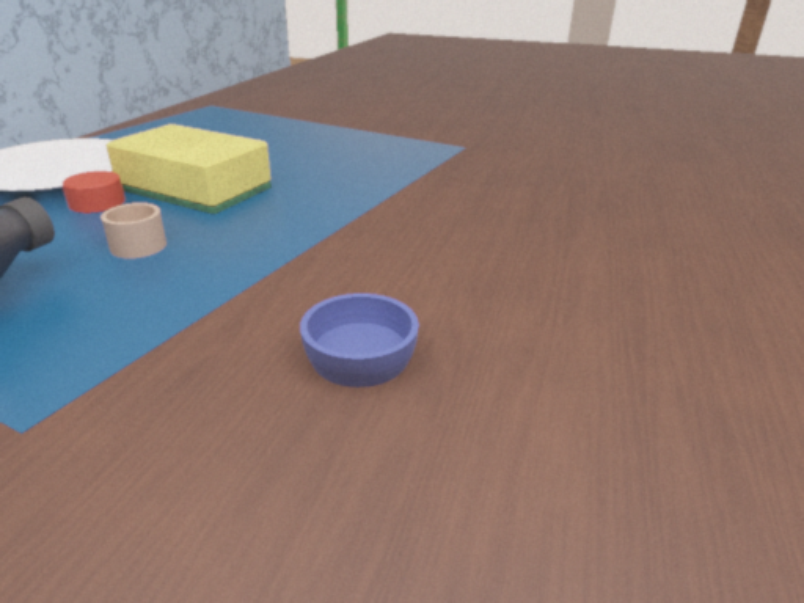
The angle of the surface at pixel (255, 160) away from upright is 0°.
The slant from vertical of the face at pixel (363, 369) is 8°.
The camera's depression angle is 31°.
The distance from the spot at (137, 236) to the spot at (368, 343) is 0.19 meters.
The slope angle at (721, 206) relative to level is 0°.
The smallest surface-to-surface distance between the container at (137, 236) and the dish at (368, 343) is 0.15 meters.
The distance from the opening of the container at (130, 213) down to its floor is 0.02 meters.
